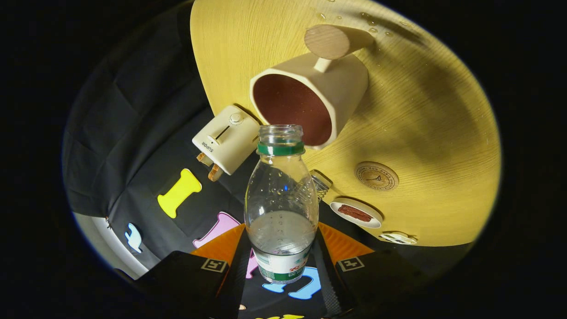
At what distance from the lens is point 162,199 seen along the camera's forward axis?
60.4 centimetres

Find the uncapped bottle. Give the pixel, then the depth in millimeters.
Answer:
(281, 199), 93 millimeters

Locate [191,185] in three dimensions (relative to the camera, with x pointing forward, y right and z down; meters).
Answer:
(0.644, -0.461, 0.144)

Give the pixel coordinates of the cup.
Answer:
(310, 102)

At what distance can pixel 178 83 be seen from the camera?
0.652 meters

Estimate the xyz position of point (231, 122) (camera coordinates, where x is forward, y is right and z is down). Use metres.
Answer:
(0.347, -0.128, -0.106)

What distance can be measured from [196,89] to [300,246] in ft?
3.472

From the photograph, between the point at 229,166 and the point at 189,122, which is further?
the point at 189,122

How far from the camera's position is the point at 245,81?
29.2 centimetres

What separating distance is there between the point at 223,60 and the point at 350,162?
14.96 inches

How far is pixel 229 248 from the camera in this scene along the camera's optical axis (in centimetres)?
8.9

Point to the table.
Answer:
(437, 130)

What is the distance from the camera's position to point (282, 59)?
0.185 m

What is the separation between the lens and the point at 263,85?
106 mm

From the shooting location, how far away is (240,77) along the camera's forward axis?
0.939 feet

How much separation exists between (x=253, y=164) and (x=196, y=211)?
15.33 inches

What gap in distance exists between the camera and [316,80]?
0.241 feet

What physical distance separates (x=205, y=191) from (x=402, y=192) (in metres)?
0.741

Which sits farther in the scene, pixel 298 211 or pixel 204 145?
pixel 204 145

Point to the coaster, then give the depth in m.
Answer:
(376, 176), 0.248 m

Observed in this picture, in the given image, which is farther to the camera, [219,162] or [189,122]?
[189,122]
